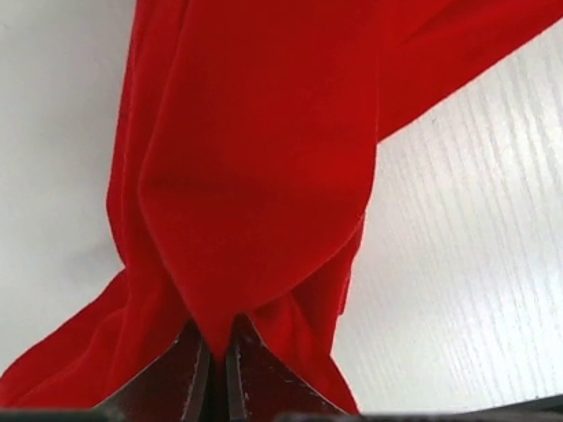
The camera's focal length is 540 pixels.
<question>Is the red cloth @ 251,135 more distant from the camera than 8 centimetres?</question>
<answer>Yes.</answer>
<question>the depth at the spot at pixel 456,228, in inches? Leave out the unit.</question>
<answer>9.6</answer>
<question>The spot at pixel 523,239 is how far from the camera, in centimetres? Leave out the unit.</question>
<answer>24.4</answer>
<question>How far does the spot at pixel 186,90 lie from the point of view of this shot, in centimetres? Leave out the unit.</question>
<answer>16.0</answer>
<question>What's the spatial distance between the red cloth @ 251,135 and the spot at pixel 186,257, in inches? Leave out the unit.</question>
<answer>1.6</answer>
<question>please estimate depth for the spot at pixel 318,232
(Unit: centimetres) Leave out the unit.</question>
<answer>16.4</answer>
